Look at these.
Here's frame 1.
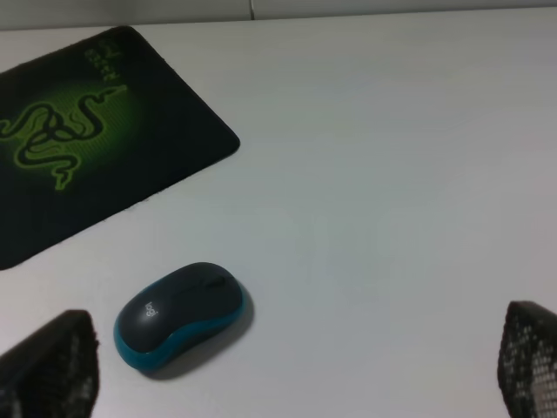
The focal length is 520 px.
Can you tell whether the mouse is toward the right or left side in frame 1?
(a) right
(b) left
b

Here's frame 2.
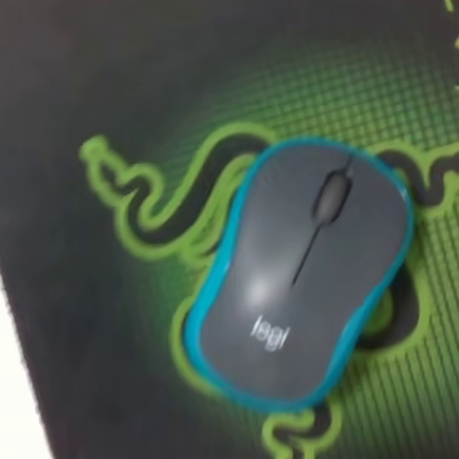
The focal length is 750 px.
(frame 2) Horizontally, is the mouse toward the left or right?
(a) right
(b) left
a

